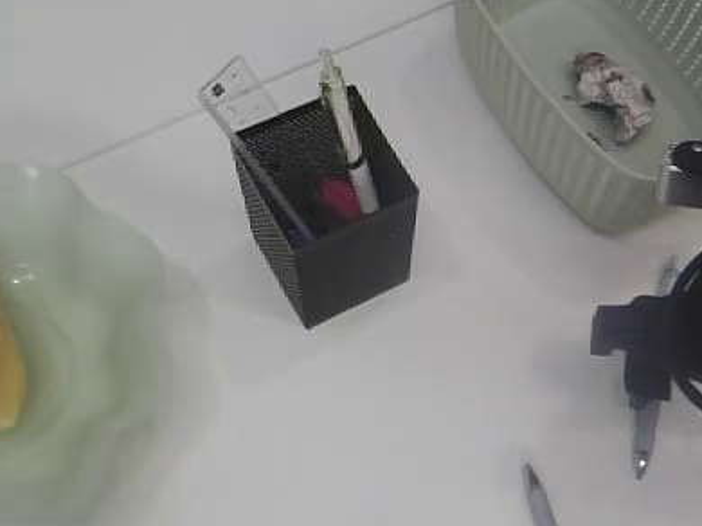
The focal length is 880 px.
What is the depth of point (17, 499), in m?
0.474
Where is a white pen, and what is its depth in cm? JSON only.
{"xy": [344, 128], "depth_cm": 46.2}
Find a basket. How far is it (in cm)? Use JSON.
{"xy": [692, 20], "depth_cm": 58.7}
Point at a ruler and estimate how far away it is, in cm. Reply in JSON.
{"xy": [240, 108], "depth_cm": 43.7}
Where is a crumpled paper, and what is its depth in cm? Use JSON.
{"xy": [612, 90], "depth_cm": 57.9}
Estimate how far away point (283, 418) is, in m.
0.512
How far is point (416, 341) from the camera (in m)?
0.538
